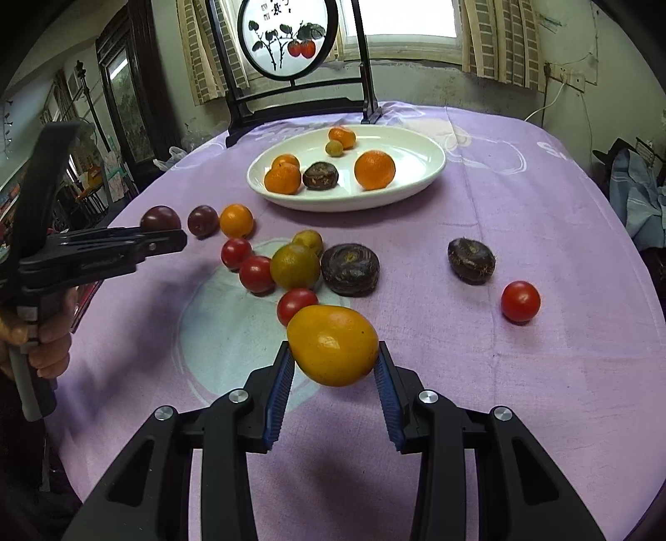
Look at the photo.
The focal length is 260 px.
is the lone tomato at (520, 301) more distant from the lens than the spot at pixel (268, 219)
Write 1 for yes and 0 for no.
0

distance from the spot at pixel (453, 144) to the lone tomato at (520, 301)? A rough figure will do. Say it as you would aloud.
thirty-one centimetres

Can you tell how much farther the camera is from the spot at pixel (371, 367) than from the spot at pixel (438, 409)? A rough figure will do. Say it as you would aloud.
four centimetres

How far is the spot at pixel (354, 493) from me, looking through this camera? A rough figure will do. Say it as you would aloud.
ten centimetres

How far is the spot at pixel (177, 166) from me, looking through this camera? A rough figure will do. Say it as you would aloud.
forty-eight centimetres

